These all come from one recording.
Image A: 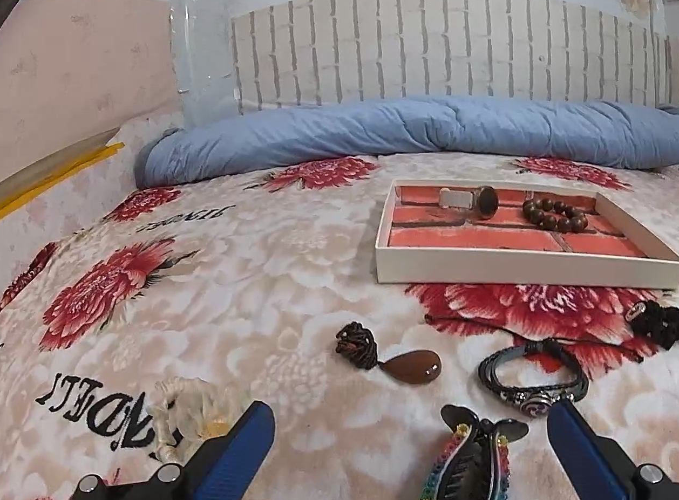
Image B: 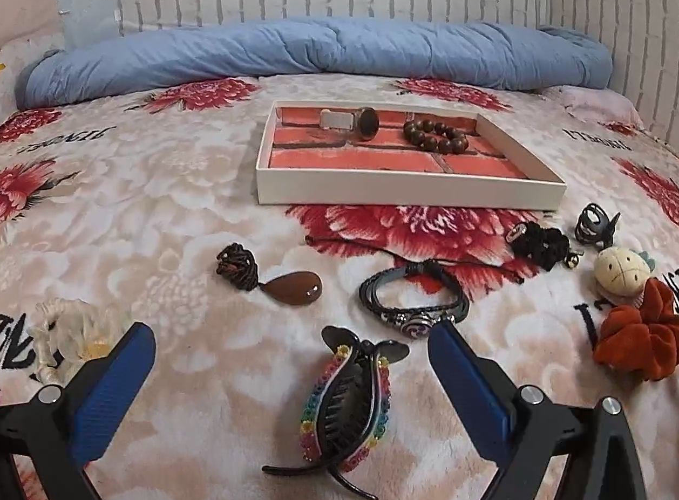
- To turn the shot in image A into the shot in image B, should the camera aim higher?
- no
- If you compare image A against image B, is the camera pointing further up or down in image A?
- up
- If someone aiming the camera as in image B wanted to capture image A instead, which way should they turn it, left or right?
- left
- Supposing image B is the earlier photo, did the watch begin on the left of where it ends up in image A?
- yes
